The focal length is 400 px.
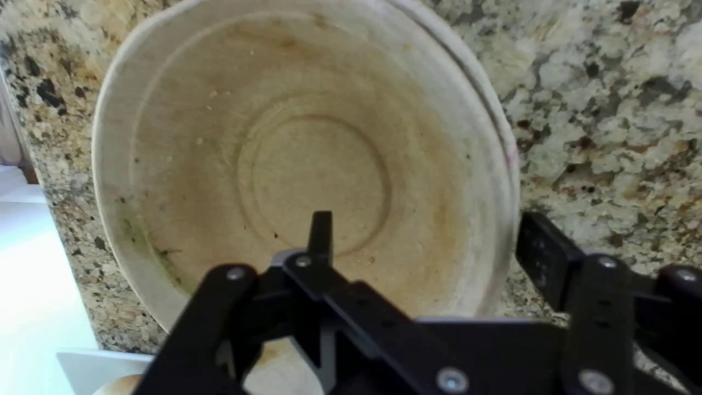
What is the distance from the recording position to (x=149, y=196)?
0.23m

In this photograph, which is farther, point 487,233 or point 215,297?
point 487,233

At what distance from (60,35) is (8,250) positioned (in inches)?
45.17

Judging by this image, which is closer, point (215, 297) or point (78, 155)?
point (215, 297)

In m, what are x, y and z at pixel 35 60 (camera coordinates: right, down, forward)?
(-0.214, -0.093, 0.271)

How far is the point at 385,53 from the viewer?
162 mm

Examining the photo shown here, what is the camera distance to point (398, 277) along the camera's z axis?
0.25 meters

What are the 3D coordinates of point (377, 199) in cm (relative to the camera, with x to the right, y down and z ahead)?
(1.4, 0.1, 23.8)

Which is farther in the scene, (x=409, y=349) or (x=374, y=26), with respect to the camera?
(x=374, y=26)

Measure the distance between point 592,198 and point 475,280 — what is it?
0.290 feet

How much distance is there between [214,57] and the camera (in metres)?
0.20

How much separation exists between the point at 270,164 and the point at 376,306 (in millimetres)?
170

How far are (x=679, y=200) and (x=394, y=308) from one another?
0.21 m

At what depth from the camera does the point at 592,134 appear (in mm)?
216

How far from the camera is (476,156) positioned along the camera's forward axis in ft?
0.52

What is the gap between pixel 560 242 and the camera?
0.435 feet

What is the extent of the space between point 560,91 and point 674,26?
5.4cm

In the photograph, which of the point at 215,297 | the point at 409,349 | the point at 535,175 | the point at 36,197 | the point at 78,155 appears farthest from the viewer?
the point at 36,197

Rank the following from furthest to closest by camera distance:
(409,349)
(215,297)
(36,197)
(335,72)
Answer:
(36,197), (335,72), (215,297), (409,349)

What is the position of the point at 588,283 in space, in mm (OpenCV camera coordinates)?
(60, 22, 102)

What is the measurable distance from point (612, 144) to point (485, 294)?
0.11 m

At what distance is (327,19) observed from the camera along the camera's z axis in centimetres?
16.3

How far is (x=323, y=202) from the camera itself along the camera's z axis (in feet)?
0.81
